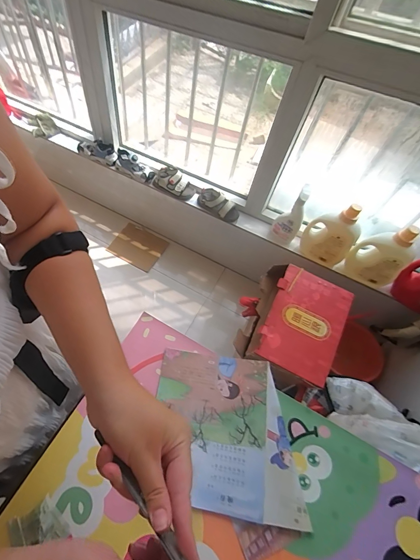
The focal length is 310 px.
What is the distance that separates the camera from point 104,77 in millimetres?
1112

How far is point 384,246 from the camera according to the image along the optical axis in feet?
3.942

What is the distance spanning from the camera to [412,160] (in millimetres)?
1052

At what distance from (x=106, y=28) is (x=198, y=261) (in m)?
1.064

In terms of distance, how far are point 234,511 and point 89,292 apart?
1.169 feet

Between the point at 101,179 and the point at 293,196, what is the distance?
1152 mm

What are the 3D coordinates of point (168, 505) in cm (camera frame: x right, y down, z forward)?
(-3.6, 17.8, 24.0)

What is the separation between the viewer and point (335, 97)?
3.195ft

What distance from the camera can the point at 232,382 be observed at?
1.639 feet

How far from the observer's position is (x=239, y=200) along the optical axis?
1.398 m

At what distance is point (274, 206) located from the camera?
4.518 ft

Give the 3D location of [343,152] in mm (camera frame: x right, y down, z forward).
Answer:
(427, -430, 1112)

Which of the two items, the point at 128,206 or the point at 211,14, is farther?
the point at 128,206

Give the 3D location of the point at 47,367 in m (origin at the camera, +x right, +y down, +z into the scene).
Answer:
(-0.243, 0.128, 0.416)

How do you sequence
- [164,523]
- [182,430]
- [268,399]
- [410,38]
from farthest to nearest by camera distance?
[410,38]
[268,399]
[182,430]
[164,523]

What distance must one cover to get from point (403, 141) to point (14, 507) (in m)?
1.261

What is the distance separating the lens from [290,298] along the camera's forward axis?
1.136 metres

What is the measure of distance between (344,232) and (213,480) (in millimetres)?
1001

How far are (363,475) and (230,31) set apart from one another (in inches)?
42.76

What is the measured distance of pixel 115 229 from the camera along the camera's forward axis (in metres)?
1.682

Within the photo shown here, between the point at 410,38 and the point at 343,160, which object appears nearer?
the point at 410,38

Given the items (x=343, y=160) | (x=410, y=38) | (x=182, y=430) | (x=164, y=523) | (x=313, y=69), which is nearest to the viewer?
(x=164, y=523)

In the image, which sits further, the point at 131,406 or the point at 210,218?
the point at 210,218
